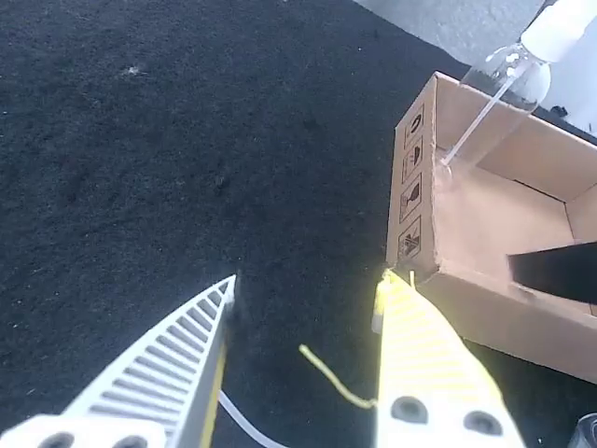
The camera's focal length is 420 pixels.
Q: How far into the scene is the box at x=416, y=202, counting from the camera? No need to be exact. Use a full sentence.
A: The box at x=416, y=202 lies at roughly 10 in from the camera.
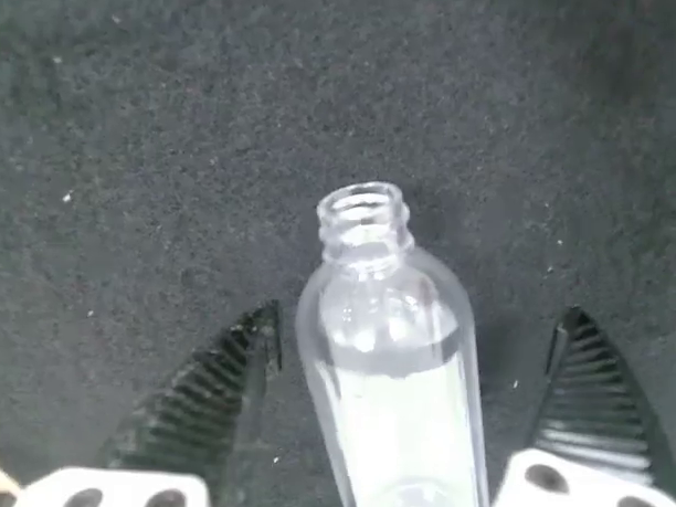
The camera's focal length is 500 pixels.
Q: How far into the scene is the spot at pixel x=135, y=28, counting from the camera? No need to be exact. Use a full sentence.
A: The spot at pixel x=135, y=28 lies at roughly 4 in from the camera.
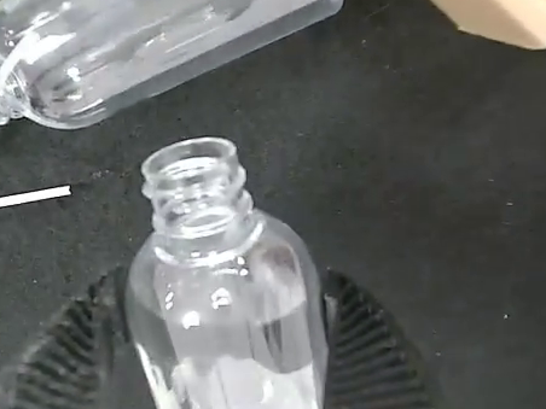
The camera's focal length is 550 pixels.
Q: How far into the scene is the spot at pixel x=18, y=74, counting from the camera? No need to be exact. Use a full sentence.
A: The spot at pixel x=18, y=74 lies at roughly 6 in from the camera.
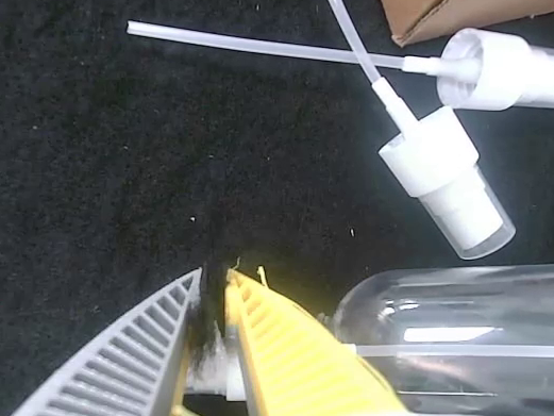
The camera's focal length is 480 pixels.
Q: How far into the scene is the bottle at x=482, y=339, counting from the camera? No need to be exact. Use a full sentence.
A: The bottle at x=482, y=339 lies at roughly 5 in from the camera.
